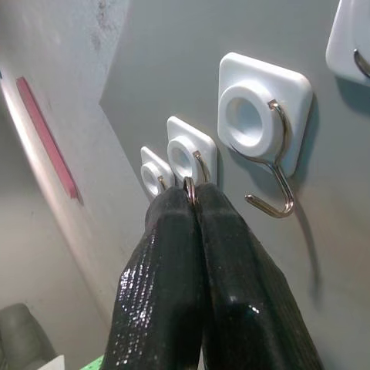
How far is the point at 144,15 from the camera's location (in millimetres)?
158

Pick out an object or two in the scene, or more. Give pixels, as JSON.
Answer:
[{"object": "key ring", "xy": [191, 189]}]

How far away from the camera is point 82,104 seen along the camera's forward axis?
323 mm

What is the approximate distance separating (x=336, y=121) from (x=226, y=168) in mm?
64

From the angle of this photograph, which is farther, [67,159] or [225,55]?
[67,159]

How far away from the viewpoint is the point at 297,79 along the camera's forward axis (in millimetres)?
97

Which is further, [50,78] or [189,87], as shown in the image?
[50,78]

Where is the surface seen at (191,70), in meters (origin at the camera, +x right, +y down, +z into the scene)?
(0.003, -0.053, 0.143)

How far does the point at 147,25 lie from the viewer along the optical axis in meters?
0.159

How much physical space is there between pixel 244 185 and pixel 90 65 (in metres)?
0.183

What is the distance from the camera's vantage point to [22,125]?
2.824 feet

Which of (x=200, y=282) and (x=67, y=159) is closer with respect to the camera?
(x=200, y=282)

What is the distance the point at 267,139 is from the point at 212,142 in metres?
0.043

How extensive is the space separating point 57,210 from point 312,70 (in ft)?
3.085

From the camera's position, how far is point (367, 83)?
79 millimetres

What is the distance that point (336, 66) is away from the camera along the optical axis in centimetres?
8.4

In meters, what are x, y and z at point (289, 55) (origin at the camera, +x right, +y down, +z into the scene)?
(0.033, -0.041, 0.099)

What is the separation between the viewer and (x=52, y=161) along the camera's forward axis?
61.4 cm
